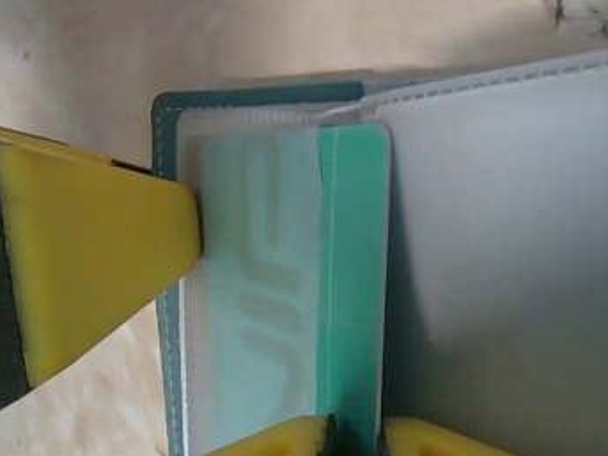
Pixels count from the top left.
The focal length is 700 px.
Estimate how far from the lens the teal-green card at pixel [353, 270] is. Report lengths in mm. Answer in JSON.
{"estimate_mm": 92}
Which is nearer to the camera, would you say: the spot at pixel [130, 16] or the spot at pixel [383, 125]? Answer in JSON.
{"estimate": "spot at pixel [383, 125]"}
Give the 3D distance separating the spot at pixel [585, 112] and the teal-green card at pixel [353, 270]. Report lengths in mm. Answer in JSON.
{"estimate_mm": 36}
how far away is the spot at pixel [463, 444] from the camera in this shot
Report lengths in mm. Answer in JSON.
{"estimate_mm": 80}
the depth at the spot at pixel [385, 157], in mm? Answer in JSON.
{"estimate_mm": 90}
Can you tell me which is farther away, the spot at pixel [585, 112] or the spot at pixel [475, 52]? Answer in JSON.
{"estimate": "spot at pixel [475, 52]"}
So how far away from us is the spot at pixel [389, 171] in this picture, in mm? Answer in JSON.
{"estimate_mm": 90}
In three-dimensional space, how far apart are the spot at pixel [463, 444] and the spot at pixel [389, 171], in mm? Answer in JSON.
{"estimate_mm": 34}
